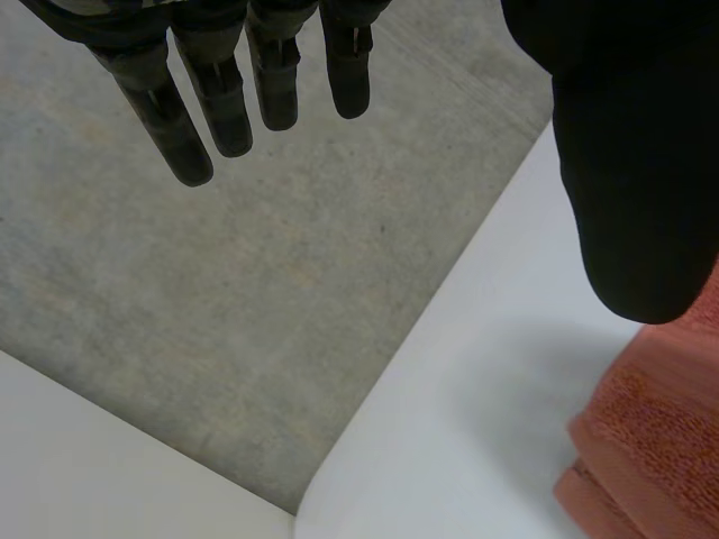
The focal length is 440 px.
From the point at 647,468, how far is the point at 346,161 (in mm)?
434

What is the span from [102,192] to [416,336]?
0.398 m

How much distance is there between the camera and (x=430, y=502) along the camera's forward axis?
0.975ft

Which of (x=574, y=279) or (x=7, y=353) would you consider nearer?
(x=574, y=279)

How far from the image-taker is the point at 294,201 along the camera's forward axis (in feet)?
1.725

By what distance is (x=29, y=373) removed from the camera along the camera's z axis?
1.580ft

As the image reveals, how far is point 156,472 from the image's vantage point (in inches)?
18.27

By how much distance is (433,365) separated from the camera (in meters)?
0.427

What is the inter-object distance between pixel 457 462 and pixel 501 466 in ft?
0.153

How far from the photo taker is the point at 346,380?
551mm

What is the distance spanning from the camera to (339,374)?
549 millimetres

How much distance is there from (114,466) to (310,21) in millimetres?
528

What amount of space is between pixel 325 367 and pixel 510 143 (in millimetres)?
363

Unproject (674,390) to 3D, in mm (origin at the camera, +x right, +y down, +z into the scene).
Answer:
(131, 49, 183)

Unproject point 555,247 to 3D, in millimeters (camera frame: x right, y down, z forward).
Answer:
(155, -20, 350)

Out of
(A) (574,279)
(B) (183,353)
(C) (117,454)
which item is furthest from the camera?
(B) (183,353)

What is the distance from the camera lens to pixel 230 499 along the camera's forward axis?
494 mm

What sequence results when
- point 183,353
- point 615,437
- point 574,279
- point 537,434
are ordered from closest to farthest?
point 615,437 < point 537,434 < point 574,279 < point 183,353

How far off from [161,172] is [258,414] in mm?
311

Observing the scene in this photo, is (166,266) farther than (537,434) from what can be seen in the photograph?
Yes

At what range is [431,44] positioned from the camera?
1.738ft

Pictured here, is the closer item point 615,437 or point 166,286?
point 615,437

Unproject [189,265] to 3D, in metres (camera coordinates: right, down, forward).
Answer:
(-0.201, -0.009, 0.518)
